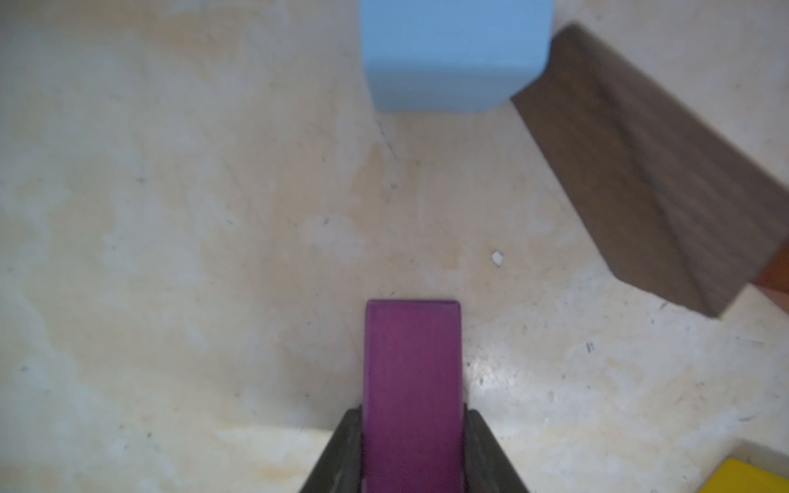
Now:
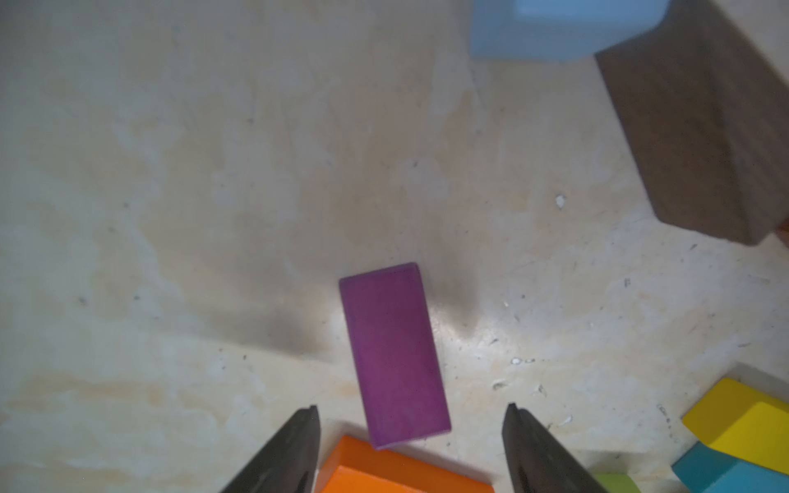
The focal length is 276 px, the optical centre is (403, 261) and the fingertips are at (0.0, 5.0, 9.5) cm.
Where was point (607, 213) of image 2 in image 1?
[554, 270]
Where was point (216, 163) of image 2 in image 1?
[106, 225]
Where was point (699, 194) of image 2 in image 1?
[645, 252]
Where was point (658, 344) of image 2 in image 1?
[640, 418]
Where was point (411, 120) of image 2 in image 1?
[317, 175]
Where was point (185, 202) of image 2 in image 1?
[73, 265]
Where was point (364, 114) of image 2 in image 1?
[264, 170]
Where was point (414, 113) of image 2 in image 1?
[320, 168]
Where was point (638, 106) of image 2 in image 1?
[564, 155]
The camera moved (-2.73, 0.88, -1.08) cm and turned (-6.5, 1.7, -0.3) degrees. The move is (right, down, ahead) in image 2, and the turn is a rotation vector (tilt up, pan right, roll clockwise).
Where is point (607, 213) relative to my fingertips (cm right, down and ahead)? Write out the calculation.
Same point in image 1: (554, 270)
Lens distortion: small
With the camera's turn undone = (554, 270) rotated by (6.5, -1.7, 0.3) degrees = (544, 239)
Parallax in x = 544 - 607 = -63 px
Pixels from centre = 544 - 403 = 141 px
Depth = (focal length · move right - pixels from centre · move ahead) / parallax = (276 · (-2.73) - 141 · (-1.08)) / (-63) = (-753.48 - (-152.28)) / (-63) = -601.2 / (-63) = 9.5 cm
Right of the camera = (x - centre x) · depth / focal length = (607 - 403) · 9.5 / 276 = 7.0 cm
Down from the camera = (y - centre y) · depth / focal length = (213 - 261) · 9.5 / 276 = -1.7 cm
From the fingertips = (right, down, depth) - fingertips = (7.0, -1.7, 9.5) - (0.0, 5.0, 9.5) = (7.0, -6.7, 0.0) cm
Between the fingers? no
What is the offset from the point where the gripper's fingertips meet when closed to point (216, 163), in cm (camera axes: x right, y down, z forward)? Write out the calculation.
Same point in image 1: (106, 225)
Lens distortion: small
With the camera's turn undone = (106, 225) rotated by (6.5, -1.7, 0.3) degrees = (81, 189)
Parallax in x = 81 - 216 = -135 px
Pixels from centre = 81 - 403 = -322 px
Depth = (focal length · move right - pixels from centre · move ahead) / parallax = (276 · (-2.73) - (-322) · (-1.08)) / (-135) = (-753.48 - 347.76) / (-135) = -1101.24 / (-135) = 8.2 cm
Right of the camera ≈ -5.6 cm
Down from the camera ≈ -2.7 cm
From the fingertips = (right, down, depth) - fingertips = (-5.6, -2.7, 8.2) - (0.0, 5.0, 9.5) = (-5.6, -7.7, -1.3) cm
Between the fingers? no
